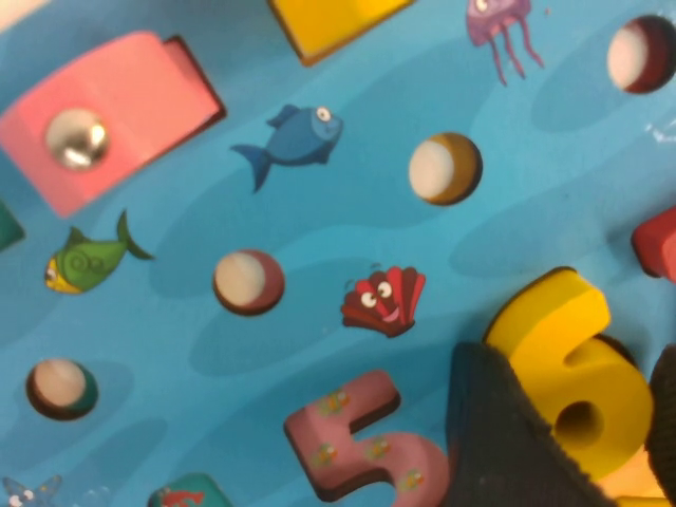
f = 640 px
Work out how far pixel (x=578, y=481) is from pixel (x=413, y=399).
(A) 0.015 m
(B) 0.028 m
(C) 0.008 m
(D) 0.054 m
(D)
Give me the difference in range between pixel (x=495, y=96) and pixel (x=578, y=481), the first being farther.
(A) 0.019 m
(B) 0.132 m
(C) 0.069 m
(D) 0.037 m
(D)
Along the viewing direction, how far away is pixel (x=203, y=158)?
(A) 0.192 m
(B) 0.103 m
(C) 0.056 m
(B)
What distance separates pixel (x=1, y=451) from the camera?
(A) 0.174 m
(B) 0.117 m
(B)
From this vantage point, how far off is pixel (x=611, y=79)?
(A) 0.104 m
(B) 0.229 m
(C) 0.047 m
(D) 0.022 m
(A)
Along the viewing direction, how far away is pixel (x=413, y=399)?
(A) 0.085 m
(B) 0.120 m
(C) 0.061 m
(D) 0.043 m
(B)
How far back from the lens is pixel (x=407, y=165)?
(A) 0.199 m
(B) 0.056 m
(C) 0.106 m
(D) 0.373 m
(C)
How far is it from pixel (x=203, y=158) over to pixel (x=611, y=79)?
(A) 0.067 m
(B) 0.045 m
(A)
